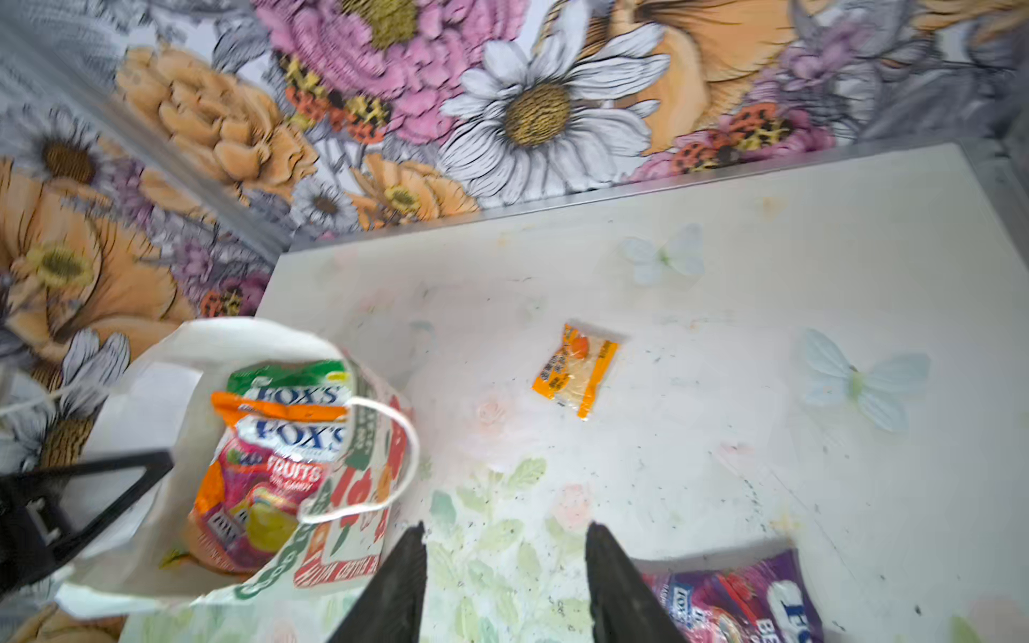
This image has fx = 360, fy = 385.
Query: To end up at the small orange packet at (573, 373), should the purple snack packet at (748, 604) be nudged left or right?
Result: left
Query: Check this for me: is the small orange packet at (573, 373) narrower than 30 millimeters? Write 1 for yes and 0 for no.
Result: 0
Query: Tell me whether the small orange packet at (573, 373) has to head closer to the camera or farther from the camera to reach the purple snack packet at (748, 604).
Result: closer
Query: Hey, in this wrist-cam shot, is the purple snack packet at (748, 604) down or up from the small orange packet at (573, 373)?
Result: down
